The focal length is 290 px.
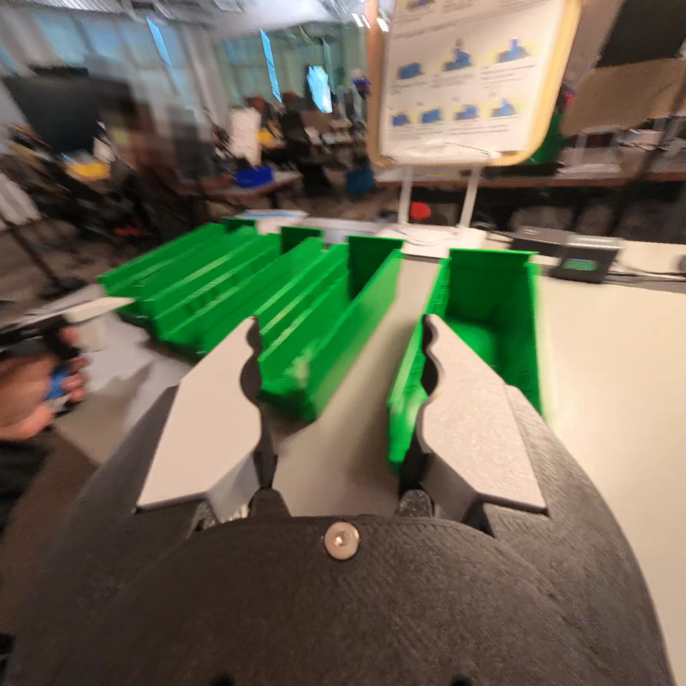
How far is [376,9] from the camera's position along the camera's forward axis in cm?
465.4

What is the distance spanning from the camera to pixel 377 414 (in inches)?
12.87

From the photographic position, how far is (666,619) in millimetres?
186

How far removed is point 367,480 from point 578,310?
396mm

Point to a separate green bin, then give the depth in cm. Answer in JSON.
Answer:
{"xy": [493, 315], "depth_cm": 41.9}

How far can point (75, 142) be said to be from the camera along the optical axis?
14.367ft

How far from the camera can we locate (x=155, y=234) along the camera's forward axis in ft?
9.155

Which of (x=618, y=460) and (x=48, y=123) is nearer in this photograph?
(x=618, y=460)

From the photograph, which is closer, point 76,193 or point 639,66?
point 639,66

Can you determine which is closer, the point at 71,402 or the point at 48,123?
the point at 71,402

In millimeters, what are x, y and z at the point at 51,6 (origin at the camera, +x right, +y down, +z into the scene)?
(-4446, -5139, 4397)

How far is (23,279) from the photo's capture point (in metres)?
3.120

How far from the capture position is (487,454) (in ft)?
0.231

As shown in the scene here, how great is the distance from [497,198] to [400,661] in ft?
6.364

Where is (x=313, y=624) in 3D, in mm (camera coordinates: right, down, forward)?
(-4, 41, 41)

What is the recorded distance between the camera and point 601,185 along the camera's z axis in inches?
50.51

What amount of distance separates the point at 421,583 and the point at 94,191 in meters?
4.078

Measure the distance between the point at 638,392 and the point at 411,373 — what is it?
0.879 ft
